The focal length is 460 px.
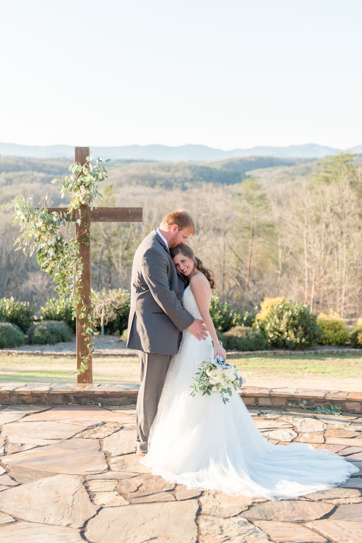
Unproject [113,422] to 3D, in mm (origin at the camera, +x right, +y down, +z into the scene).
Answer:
(-606, 1346, 4066)

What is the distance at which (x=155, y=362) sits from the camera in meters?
3.42

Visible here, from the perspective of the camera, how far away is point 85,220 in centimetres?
472

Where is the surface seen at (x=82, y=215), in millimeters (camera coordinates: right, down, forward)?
(-1023, -576, 4715)

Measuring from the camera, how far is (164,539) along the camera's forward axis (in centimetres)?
233

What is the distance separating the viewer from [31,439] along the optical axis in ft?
11.9

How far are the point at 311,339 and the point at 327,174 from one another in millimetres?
21642

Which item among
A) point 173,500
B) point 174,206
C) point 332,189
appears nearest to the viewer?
point 173,500

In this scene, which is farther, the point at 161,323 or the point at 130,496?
the point at 161,323

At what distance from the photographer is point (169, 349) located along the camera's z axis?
334 cm

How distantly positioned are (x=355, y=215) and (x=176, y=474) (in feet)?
76.9

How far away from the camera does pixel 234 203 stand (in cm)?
3048

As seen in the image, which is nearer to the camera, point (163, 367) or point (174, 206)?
point (163, 367)

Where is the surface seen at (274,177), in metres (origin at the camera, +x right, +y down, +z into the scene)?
(7.94, -8.02, 38.81)

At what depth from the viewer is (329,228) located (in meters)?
24.2

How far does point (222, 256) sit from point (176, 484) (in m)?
26.4

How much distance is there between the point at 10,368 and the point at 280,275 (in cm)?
2178

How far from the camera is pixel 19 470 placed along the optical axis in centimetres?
309

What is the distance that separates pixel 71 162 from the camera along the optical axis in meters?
44.8

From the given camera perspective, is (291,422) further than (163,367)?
Yes

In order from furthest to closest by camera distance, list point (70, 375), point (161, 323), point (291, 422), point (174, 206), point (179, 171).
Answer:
point (179, 171)
point (174, 206)
point (70, 375)
point (291, 422)
point (161, 323)

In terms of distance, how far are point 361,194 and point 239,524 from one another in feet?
82.8

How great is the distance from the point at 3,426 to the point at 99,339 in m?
7.74
